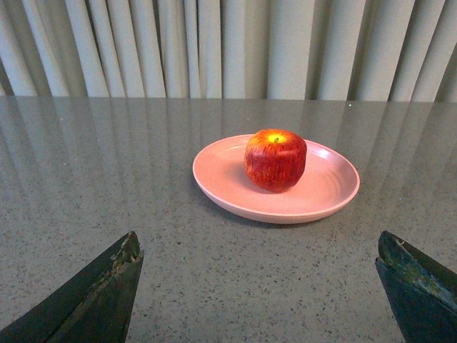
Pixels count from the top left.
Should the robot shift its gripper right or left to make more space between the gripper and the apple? Left
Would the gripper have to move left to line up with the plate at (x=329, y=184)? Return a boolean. False
